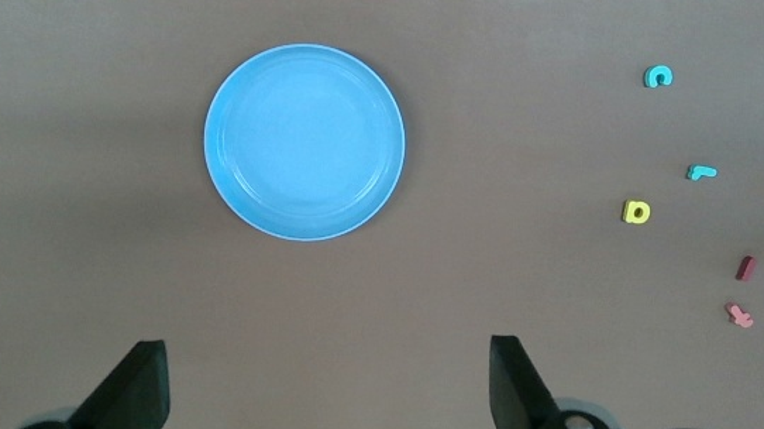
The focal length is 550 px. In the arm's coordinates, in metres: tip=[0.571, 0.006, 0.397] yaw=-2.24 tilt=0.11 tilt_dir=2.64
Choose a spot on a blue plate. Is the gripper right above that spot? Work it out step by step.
Blue plate: at (305, 143)
Spot straight below the gripper: (349, 130)
Gap right in the image ≈ -0.046 m
Gap up in the image ≈ -0.012 m
Image right, in the arm's axes = (cos(yaw), sin(yaw)) = (cos(-2.24), sin(-2.24)) = (-0.620, -0.784)
Image up, in the arm's axes = (-sin(yaw), cos(yaw)) = (0.784, -0.620)
Move = gap right × image right + gap up × image up = -0.046 × (-0.620, -0.784) + (-0.012) × (0.784, -0.620) = (0.019, 0.044) m
Target = tip + move = (0.571, 0.006) + (0.019, 0.044) = (0.590, 0.050) m
Length of the move = √(0.019² + 0.044²) = 0.048 m
Lined up (within 0.02 m)? 0.048 ≥ 0.02, so no
